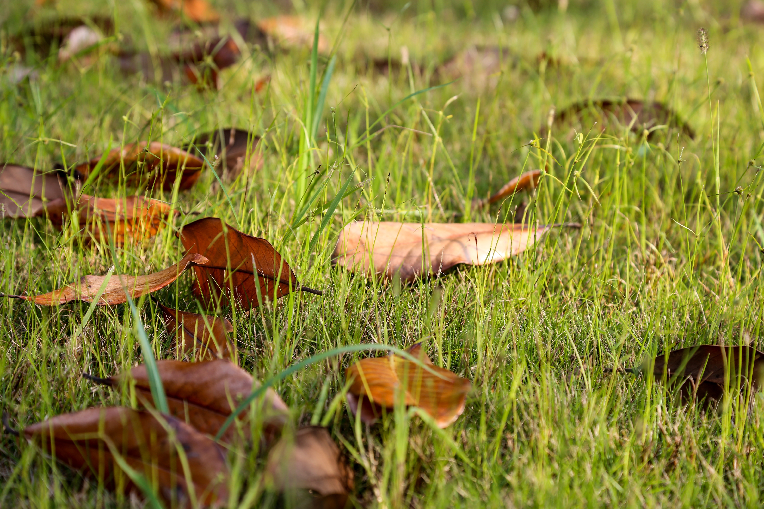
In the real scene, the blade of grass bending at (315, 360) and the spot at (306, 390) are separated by 4.3 cm, point to point.
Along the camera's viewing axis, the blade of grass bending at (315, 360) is 49.7 cm out.
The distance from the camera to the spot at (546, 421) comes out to 51.3 cm.
